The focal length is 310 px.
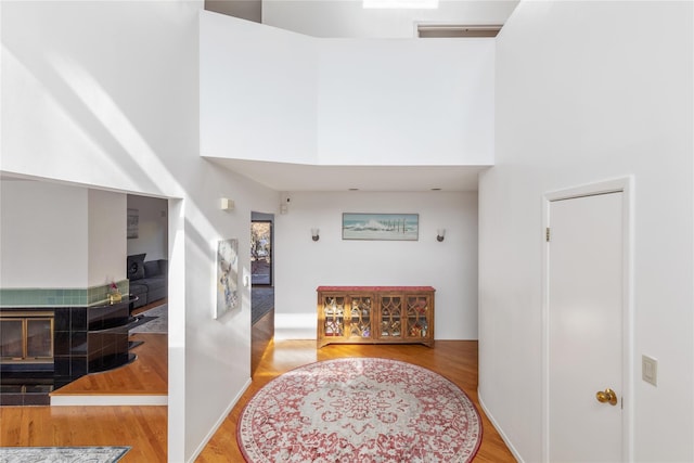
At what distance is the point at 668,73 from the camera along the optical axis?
118cm

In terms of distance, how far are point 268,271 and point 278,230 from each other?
5446 mm

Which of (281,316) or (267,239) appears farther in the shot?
(267,239)

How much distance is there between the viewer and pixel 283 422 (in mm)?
2777

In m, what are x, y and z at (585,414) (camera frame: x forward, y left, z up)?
(1.62, -1.25, -0.96)

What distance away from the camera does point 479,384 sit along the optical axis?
10.4 ft

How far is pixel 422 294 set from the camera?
4605 mm

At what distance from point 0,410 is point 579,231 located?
5.04 meters

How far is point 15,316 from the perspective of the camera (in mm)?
3434

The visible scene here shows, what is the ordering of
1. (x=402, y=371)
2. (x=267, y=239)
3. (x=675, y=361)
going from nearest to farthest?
(x=675, y=361)
(x=402, y=371)
(x=267, y=239)

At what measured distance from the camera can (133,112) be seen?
70.6 inches

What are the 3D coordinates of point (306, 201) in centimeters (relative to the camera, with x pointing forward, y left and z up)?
(500, 66, 49)

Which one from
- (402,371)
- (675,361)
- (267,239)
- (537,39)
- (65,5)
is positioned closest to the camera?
(675,361)

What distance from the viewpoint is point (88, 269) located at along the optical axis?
11.3 feet

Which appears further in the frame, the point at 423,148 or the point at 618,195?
the point at 423,148

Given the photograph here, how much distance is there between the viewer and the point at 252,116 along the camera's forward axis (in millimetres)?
2615

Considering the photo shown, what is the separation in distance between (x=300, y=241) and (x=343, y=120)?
8.37ft

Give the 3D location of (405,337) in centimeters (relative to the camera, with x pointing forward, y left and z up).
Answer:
(460, -87, -159)

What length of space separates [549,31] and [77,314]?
16.6 ft

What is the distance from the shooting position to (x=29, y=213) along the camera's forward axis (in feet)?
10.9

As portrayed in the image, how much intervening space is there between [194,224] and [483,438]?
9.64 feet

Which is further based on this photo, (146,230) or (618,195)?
(146,230)

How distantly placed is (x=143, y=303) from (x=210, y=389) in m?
5.19
